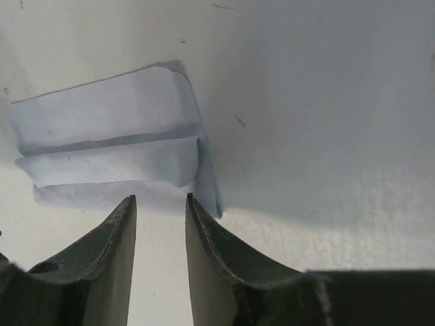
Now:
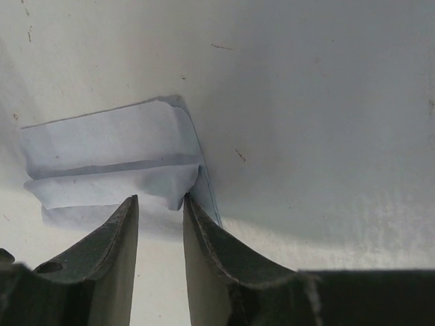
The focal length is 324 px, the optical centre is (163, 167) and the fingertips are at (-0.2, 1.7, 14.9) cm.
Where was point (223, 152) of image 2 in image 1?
[224, 121]
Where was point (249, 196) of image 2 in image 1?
[249, 168]
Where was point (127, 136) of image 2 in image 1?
[124, 107]
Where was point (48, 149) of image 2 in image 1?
[40, 124]
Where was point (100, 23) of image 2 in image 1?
out of view
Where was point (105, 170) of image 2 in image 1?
[101, 144]
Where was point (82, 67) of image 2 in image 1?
[77, 34]
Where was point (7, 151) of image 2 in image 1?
out of view
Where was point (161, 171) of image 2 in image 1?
[160, 145]
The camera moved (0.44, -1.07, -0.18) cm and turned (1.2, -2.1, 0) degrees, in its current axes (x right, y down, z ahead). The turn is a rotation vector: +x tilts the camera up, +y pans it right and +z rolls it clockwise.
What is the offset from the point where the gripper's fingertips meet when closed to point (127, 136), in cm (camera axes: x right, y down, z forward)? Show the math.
Same point in image 1: (124, 107)
Lens distortion: small
With the camera's turn undone = (124, 107) rotated by (-1.2, 2.1, 0) degrees = (136, 114)
Shift in y = 114 − 136 = -22 px
Pixels from centre = 114 − 167 = -53 px
Depth = (focal length × move down − pixels from centre × move ahead) / shift = (324 × (-1.07) − (-53) × (-0.18)) / (-22) = (-346.68 − 9.54) / (-22) = -356.22 / (-22) = 16.2 cm
Right of the camera = (x − centre x) × depth / focal length = (127 − 163) × 16.2 / 324 = -1.8 cm
Down from the camera = (y − centre y) × depth / focal length = (136 − 167) × 16.2 / 324 = -1.6 cm
From the fingertips = (right, down, depth) − fingertips = (-1.8, -1.6, 16.2) − (-0.2, 1.7, 14.9) = (-1.6, -3.3, 1.3) cm
Would the fingertips close on that exact spot? no
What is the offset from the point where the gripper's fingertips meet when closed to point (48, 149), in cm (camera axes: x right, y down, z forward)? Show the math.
Same point in image 1: (40, 124)
Lens distortion: small
With the camera's turn undone = (40, 124) rotated by (-1.2, 2.1, 0) degrees = (54, 131)
Shift in y = 131 − 149 = -18 px
Pixels from centre = 131 − 167 = -36 px
Depth = (focal length × move down − pixels from centre × move ahead) / shift = (324 × (-1.07) − (-36) × (-0.18)) / (-18) = (-346.68 − 6.48) / (-18) = -353.16 / (-18) = 19.6 cm
Right of the camera = (x − centre x) × depth / focal length = (48 − 163) × 19.6 / 324 = -7.0 cm
Down from the camera = (y − centre y) × depth / focal length = (149 − 167) × 19.6 / 324 = -1.1 cm
From the fingertips = (right, down, depth) − fingertips = (-7.0, -1.1, 19.6) − (-0.2, 1.7, 14.9) = (-6.8, -2.8, 4.7) cm
Would the fingertips close on that exact spot? no
